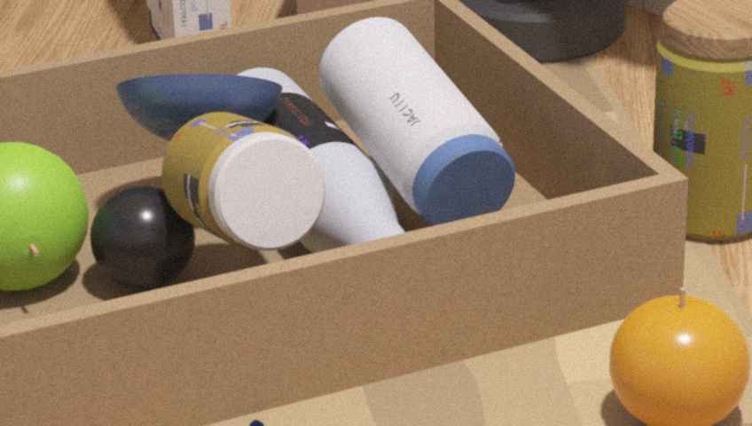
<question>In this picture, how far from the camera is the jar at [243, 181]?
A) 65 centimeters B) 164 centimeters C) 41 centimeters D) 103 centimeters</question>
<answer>D</answer>
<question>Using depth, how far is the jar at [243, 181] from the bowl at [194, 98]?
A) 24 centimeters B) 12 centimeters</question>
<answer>B</answer>
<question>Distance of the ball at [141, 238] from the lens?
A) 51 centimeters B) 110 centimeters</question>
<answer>B</answer>
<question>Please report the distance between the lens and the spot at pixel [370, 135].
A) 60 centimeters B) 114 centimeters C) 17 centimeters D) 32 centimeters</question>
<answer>B</answer>
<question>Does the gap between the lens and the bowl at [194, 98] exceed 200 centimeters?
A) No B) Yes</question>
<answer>A</answer>
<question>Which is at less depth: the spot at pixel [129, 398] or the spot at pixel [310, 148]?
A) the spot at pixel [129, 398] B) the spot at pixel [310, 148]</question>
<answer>A</answer>
